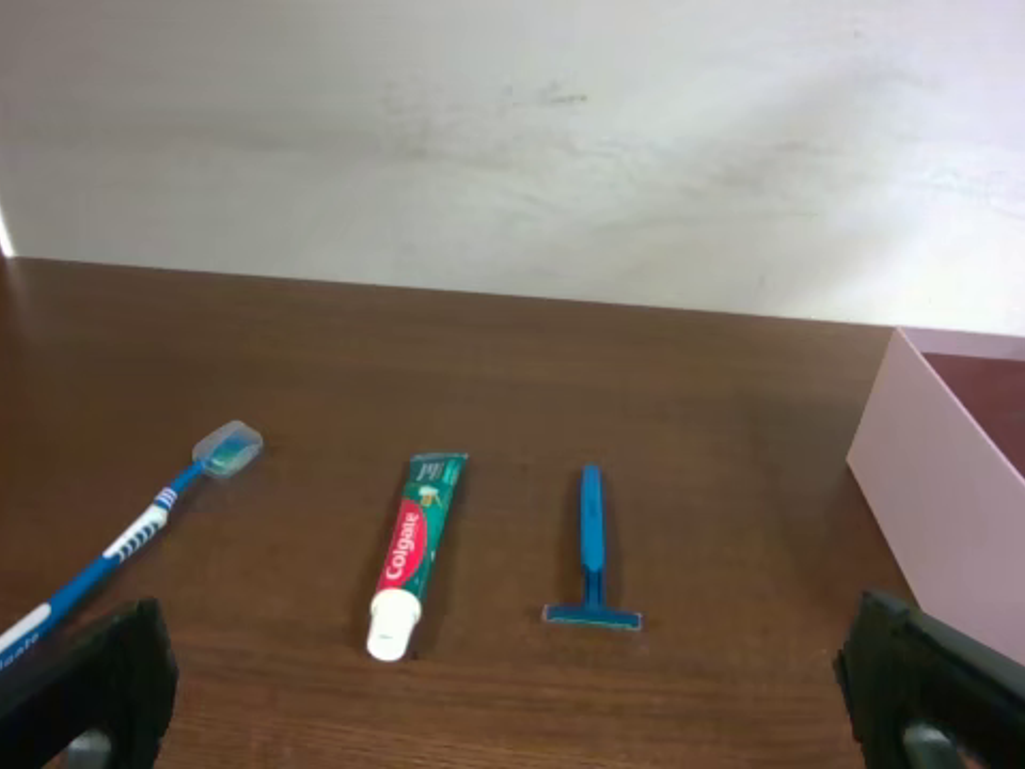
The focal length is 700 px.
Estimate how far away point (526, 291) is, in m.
0.629
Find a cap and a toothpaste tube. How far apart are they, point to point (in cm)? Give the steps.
Cap: at (396, 609), depth ≈ 28.6 cm
Toothpaste tube: at (434, 468), depth ≈ 38.0 cm
Offset in the image plane ≈ 4.7 cm
Depth offset = 38.0 − 28.6 = 9.4 cm
Total distance = √(offset in the image plane² + depth offset²) = √(4.7² + 9.4²) = 10.5 cm
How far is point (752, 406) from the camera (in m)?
0.480
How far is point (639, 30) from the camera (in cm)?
51.1
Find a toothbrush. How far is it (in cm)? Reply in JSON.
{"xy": [229, 447], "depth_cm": 39.1}
